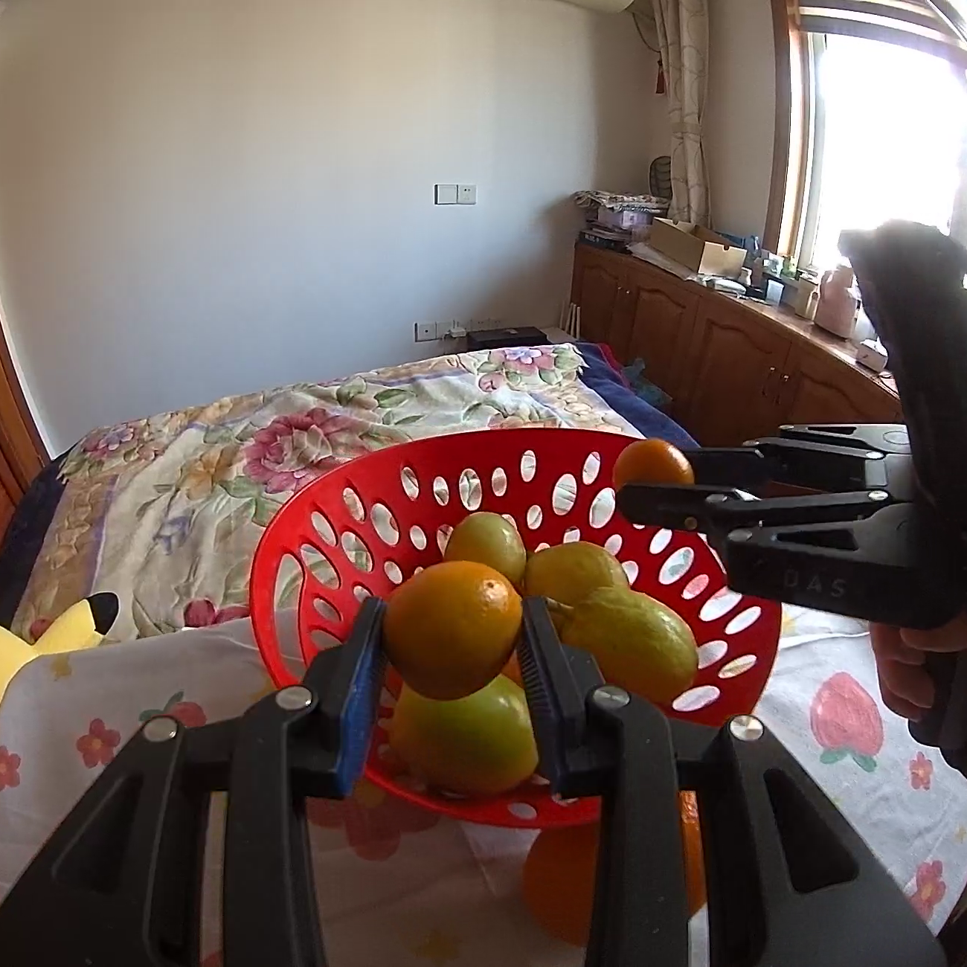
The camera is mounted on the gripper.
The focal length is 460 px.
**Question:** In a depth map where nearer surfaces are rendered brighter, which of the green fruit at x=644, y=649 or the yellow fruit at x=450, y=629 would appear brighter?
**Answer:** The yellow fruit

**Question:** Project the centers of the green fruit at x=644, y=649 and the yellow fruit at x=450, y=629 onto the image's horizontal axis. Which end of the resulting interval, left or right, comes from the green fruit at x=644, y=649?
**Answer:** Right

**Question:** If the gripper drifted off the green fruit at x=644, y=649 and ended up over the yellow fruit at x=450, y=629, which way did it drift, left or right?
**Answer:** Left

